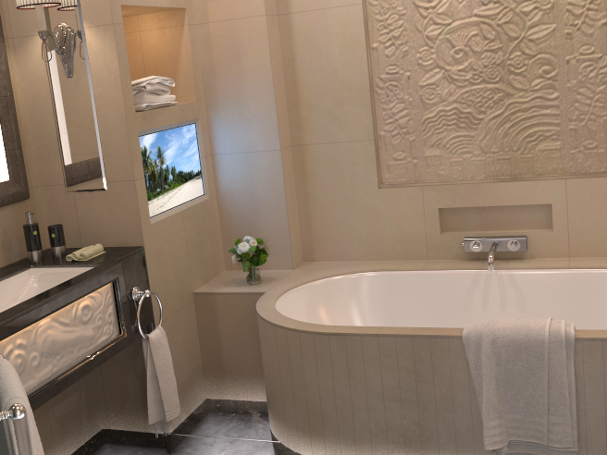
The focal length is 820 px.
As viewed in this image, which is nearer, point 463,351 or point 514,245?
point 463,351

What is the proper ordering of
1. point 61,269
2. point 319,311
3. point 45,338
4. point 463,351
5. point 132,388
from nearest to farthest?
1. point 45,338
2. point 463,351
3. point 61,269
4. point 132,388
5. point 319,311

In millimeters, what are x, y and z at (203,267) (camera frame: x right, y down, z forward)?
(-487, 195, 3961)

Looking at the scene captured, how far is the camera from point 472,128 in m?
3.83

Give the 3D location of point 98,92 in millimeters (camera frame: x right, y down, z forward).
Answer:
(-848, -561, 3345)

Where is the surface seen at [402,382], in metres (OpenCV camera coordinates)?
(0.36, 0.57, 3.04)

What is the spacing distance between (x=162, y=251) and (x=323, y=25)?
4.36 ft

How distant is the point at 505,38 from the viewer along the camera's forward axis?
12.1 ft

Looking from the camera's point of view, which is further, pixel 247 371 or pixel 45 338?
pixel 247 371

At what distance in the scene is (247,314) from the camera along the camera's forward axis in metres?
3.78

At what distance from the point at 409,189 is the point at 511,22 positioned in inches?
34.7

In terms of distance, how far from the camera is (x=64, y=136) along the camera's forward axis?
135 inches

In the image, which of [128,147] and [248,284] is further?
[248,284]

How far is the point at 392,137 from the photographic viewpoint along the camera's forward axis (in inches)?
156

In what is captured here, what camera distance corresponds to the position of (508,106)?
3763 mm

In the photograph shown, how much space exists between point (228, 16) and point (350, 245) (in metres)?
1.27

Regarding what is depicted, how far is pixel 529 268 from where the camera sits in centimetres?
371

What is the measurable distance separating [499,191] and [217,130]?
1.38 m

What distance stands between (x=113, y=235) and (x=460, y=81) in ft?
5.64

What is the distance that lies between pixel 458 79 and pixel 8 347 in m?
2.31

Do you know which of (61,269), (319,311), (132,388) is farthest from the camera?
(319,311)

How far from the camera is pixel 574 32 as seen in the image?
11.8ft

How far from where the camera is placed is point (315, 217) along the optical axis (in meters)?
4.14
